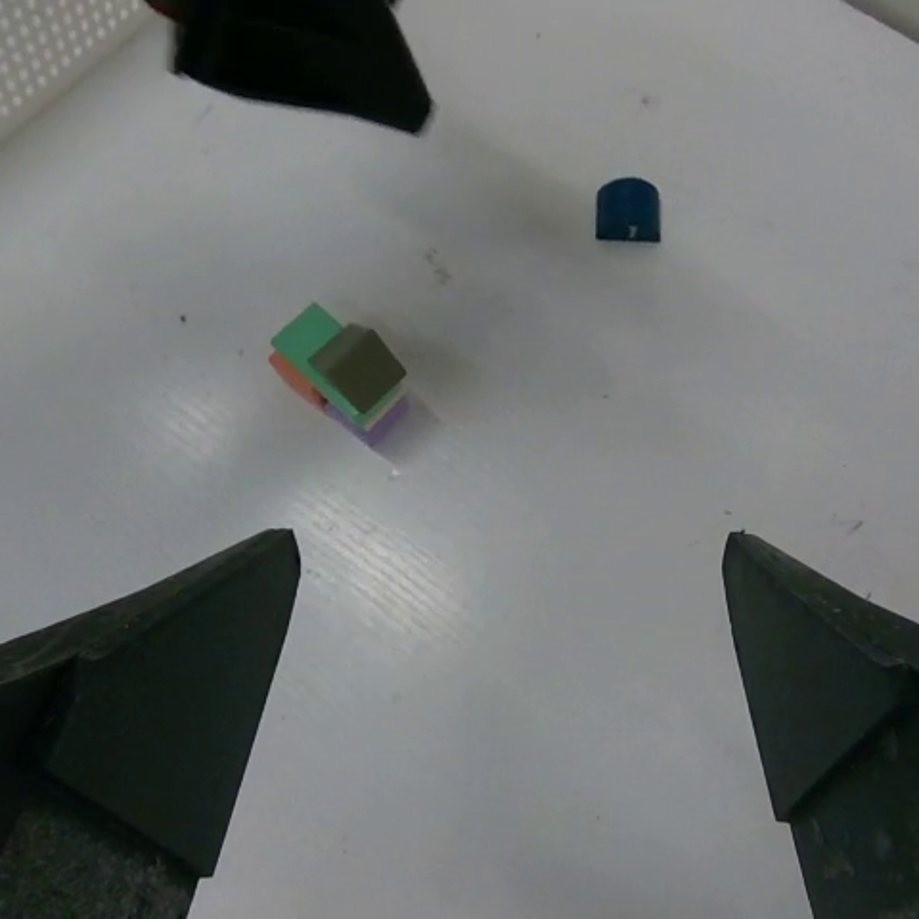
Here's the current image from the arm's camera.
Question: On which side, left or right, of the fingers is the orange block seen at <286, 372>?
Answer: left

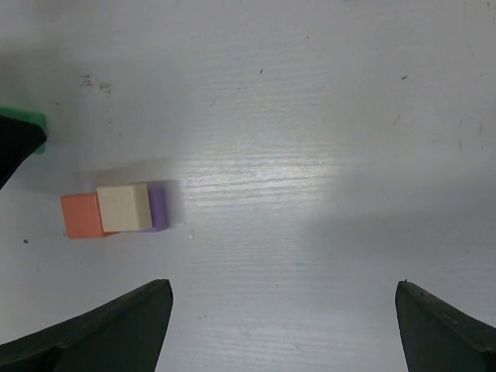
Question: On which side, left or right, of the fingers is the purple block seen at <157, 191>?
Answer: left

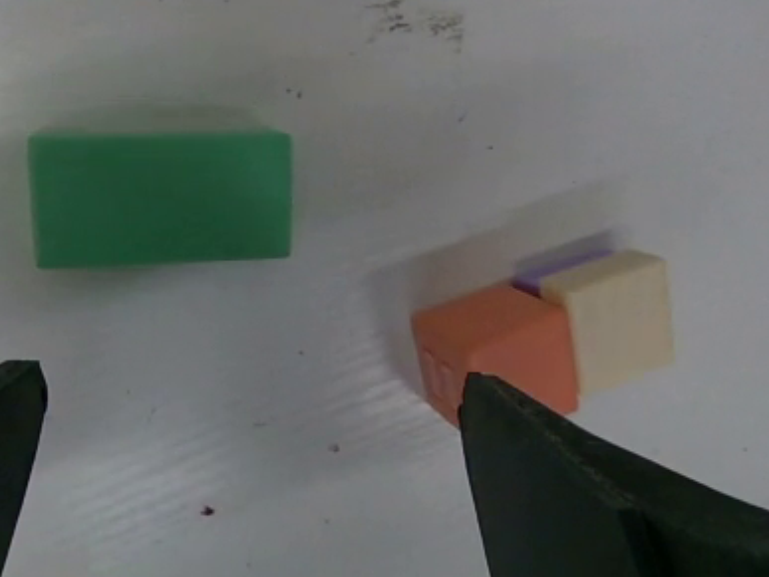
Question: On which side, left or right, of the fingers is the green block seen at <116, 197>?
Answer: left

